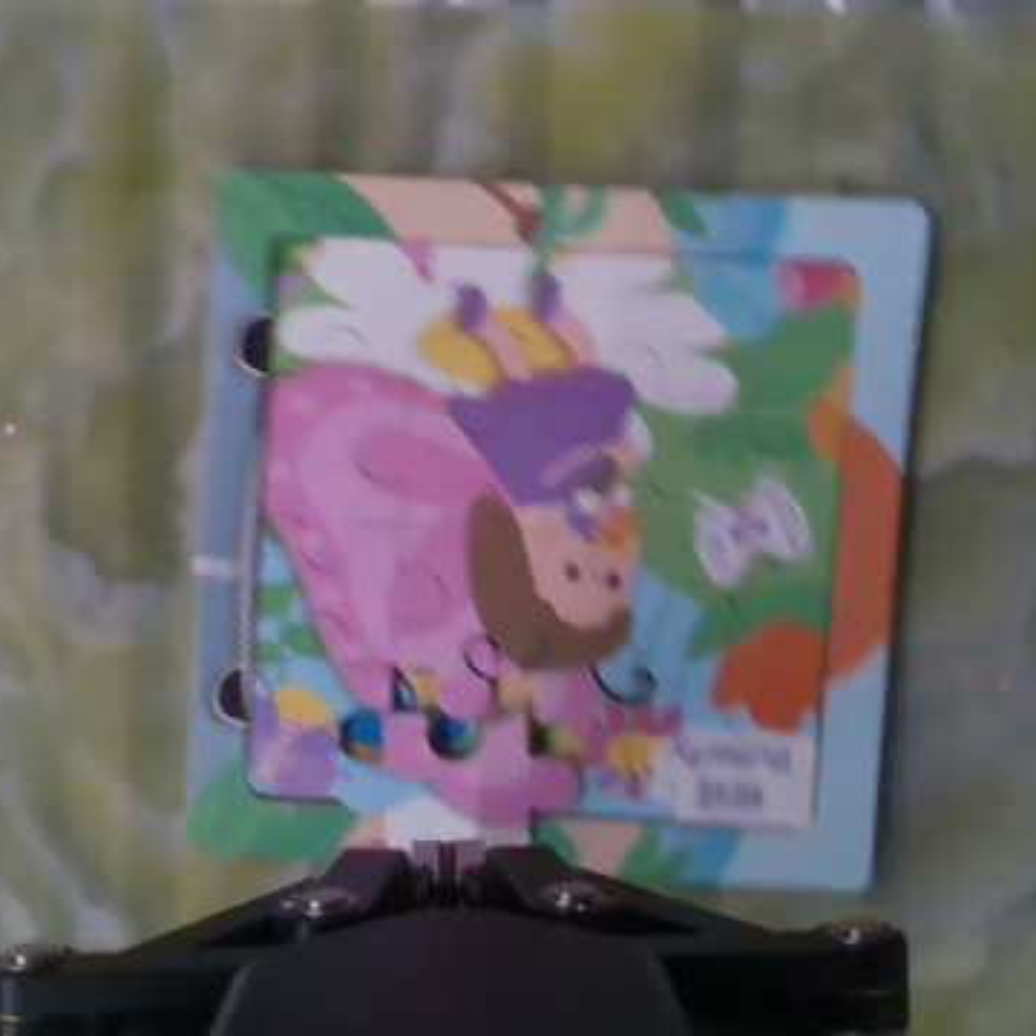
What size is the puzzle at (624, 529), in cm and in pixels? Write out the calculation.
True size ≈ 14.3 cm
Opposite edges: (223, 505), (895, 546)
Size in the image = √((895 - 223)² + (546 - 505)²) = 673 px
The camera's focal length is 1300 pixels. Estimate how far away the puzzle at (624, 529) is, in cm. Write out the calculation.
Depth = focal length · true size / size in the image = 1300 · 14.3 / 673 = 27.6 cm
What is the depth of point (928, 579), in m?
0.279
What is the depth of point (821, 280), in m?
0.271
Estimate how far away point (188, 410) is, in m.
0.281
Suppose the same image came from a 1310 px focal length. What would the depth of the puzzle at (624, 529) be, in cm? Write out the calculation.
Depth = focal length · true size / size in the image = 1310 · 14.3 / 673 = 27.8 cm
